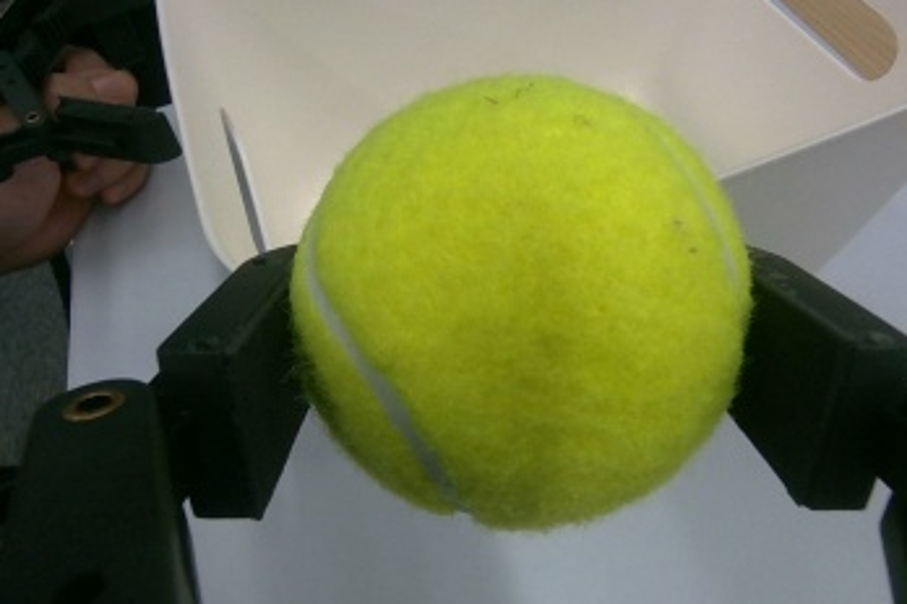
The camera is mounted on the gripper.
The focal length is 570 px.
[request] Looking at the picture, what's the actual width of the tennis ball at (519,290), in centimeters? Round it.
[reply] 6 cm.
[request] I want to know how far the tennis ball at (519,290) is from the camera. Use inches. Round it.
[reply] 3 in.
